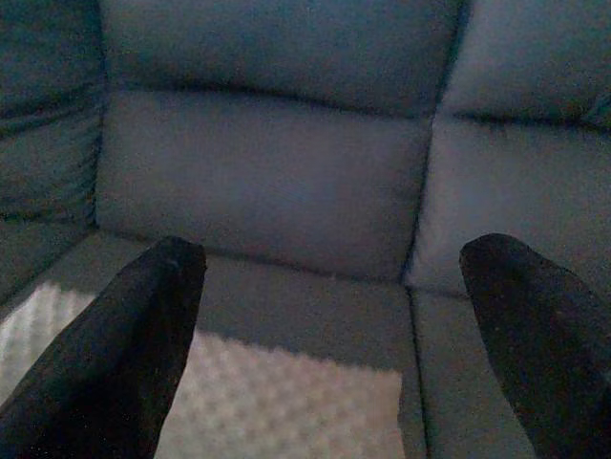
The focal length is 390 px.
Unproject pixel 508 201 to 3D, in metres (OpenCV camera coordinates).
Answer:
(0.292, -0.033, 0.555)

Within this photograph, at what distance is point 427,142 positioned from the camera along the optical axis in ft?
1.898

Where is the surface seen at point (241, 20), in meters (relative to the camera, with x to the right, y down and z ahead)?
(-0.090, -0.279, 0.527)

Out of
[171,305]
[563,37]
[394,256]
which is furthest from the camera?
[394,256]

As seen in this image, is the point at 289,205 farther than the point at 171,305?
Yes

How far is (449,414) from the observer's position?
0.441 meters

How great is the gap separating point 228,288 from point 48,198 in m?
0.364

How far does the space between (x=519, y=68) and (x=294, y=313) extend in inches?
17.78

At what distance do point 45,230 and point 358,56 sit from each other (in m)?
0.567

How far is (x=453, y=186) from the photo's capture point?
57.2 centimetres

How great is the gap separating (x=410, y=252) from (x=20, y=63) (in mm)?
666

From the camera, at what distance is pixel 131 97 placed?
0.615 meters

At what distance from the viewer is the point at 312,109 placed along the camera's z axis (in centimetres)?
58.1

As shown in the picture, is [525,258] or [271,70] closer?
[525,258]

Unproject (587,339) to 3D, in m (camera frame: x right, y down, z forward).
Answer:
(0.044, 0.018, 0.059)

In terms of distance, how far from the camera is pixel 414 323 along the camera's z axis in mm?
567

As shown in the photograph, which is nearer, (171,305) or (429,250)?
(171,305)

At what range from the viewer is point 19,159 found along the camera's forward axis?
631 mm

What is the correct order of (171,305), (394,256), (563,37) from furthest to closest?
(394,256), (563,37), (171,305)

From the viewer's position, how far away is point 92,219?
0.673m

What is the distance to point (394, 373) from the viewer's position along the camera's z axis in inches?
18.44

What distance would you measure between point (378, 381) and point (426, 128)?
363 mm

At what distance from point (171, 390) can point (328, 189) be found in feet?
1.718
